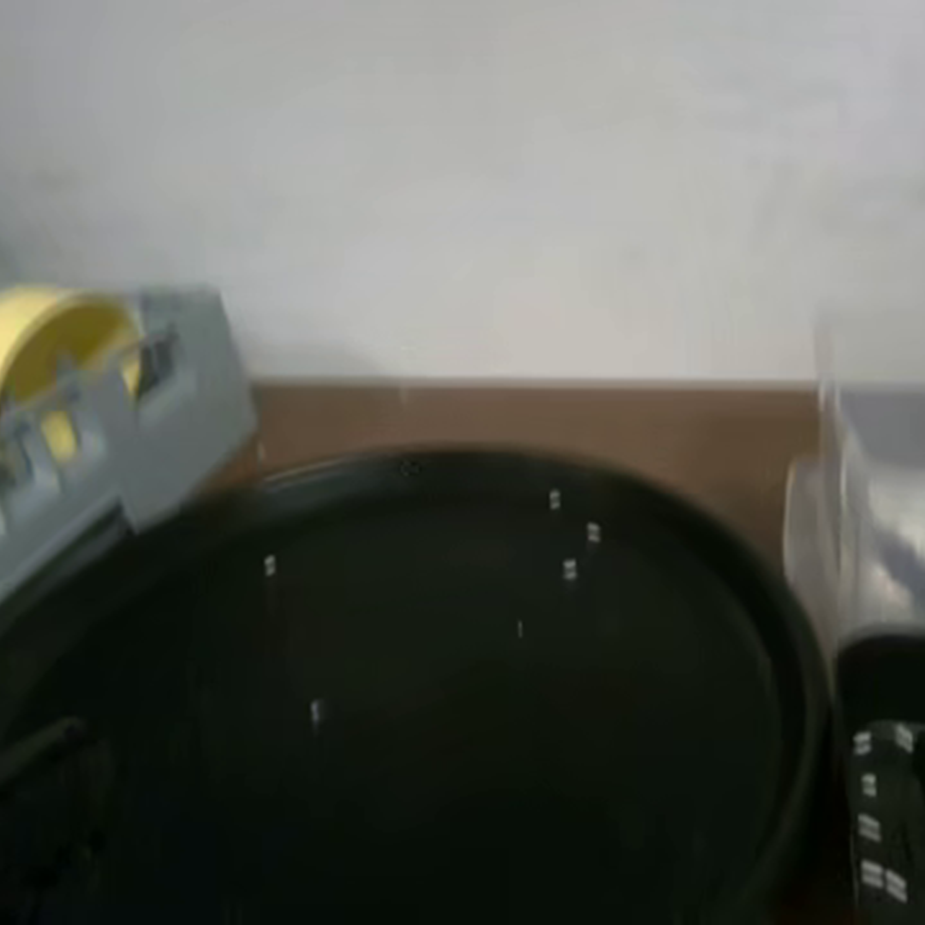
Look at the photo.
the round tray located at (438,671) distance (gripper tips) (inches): 11
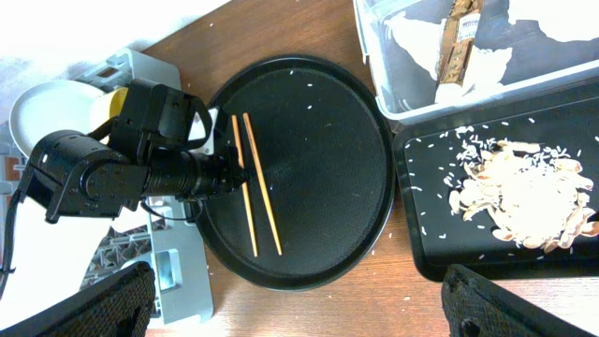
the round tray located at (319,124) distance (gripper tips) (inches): 15
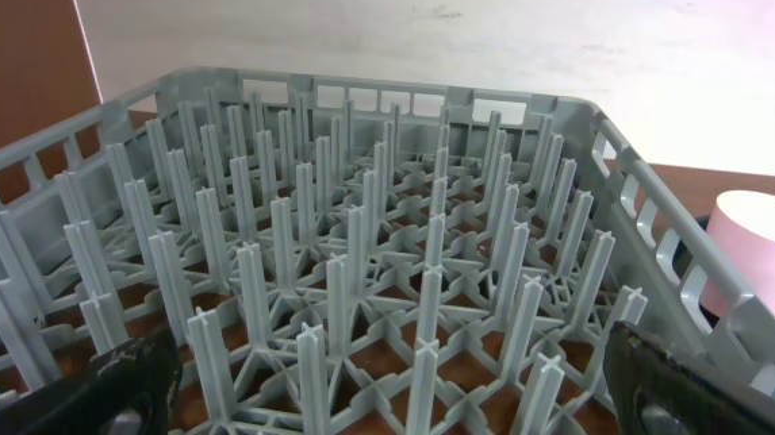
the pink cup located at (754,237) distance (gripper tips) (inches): 13
